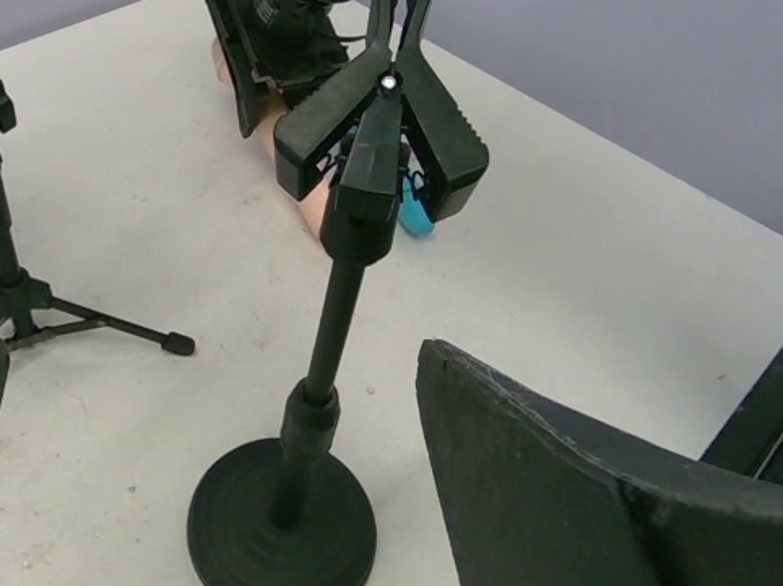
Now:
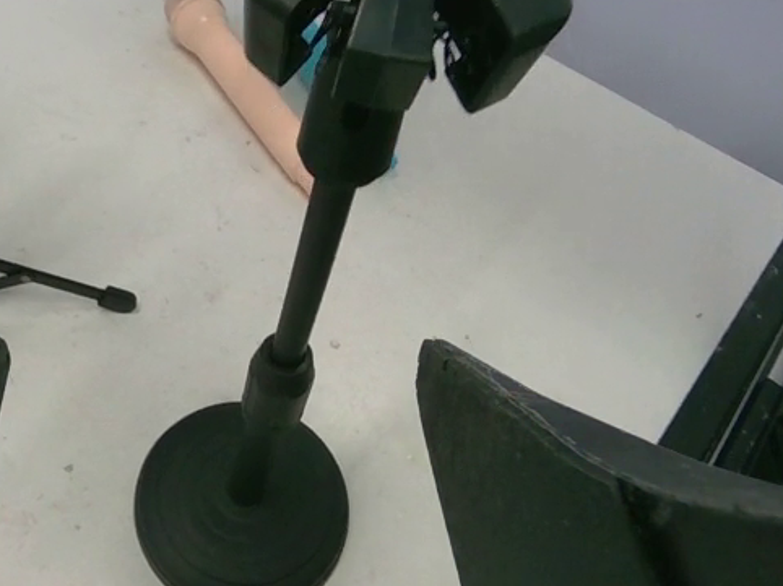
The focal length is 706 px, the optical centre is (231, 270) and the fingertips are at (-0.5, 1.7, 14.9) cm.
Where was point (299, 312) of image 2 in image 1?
[325, 359]
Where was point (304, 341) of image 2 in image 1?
[330, 382]
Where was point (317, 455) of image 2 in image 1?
[346, 485]
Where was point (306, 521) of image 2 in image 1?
[336, 545]
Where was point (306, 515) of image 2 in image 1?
[336, 539]
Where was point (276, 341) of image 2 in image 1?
[308, 382]
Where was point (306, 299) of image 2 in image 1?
[330, 349]
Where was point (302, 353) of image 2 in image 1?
[329, 392]
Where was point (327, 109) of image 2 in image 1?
[334, 216]
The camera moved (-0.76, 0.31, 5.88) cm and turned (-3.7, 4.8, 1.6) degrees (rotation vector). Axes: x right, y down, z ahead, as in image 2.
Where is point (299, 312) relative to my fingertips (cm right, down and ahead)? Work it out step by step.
Same point in image 1: (325, 359)
Lens distortion: small
Without the rotation = (325, 359) rotated by (3.7, -4.8, -1.6) degrees = (267, 311)
Shift in x = 267 - 299 = -32 px
Pixels from centre = 267 - 231 = 36 px
Depth = (focal length * move right - pixels from centre * move ahead) / shift = (706 * (-0.76) - 36 * 5.88) / (-32) = (-536.56 - 211.68) / (-32) = -748.24 / (-32) = 23.4 cm
Right of the camera = (x - centre x) * depth / focal length = (299 - 231) * 23.4 / 706 = 2.3 cm
Down from the camera = (y - centre y) * depth / focal length = (312 - 270) * 23.4 / 706 = 1.4 cm
From the fingertips = (right, down, depth) - fingertips = (2.3, 1.4, 23.4) - (-0.5, 1.7, 14.9) = (2.8, -0.3, 8.5) cm
Would the fingertips close on that exact spot? no
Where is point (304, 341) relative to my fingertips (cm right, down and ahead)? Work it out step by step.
Same point in image 1: (330, 382)
Lens distortion: small
Without the rotation = (330, 382) rotated by (3.7, -4.8, -1.6) degrees = (272, 333)
Shift in x = 272 - 304 = -32 px
Pixels from centre = 272 - 231 = 41 px
Depth = (focal length * move right - pixels from centre * move ahead) / shift = (706 * (-0.76) - 41 * 5.88) / (-32) = (-536.56 - 241.08) / (-32) = -777.64 / (-32) = 24.3 cm
Right of the camera = (x - centre x) * depth / focal length = (304 - 231) * 24.3 / 706 = 2.5 cm
Down from the camera = (y - centre y) * depth / focal length = (341 - 270) * 24.3 / 706 = 2.4 cm
From the fingertips = (right, down, depth) - fingertips = (2.5, 2.4, 24.3) - (-0.5, 1.7, 14.9) = (3.0, 0.7, 9.4) cm
Would the fingertips close on that exact spot? no
